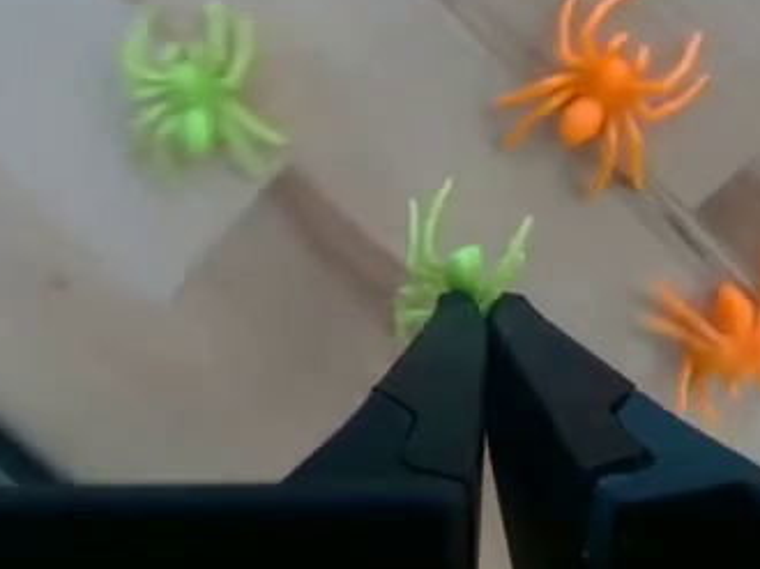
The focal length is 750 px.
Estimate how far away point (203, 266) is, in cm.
14.2
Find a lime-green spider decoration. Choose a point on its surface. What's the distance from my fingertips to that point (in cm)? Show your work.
Where the fingertips would meet: pixel (489, 325), depth ≈ 10.9 cm
Lime-green spider decoration: pixel (429, 270), depth ≈ 13.4 cm
Forward = object depth - fingertip depth = 13.4 - 10.9 = 2.5 cm
Right of the fingertips ≈ -0.8 cm
Down from the fingertips ≈ -0.5 cm
Total distance = sqrt(forward^2 + right^2 + down^2) = sqrt(2.5^2 + (-0.8)^2 + (-0.5)^2) = 2.7 cm
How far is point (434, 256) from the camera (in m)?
0.134
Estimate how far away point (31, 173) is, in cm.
14.1
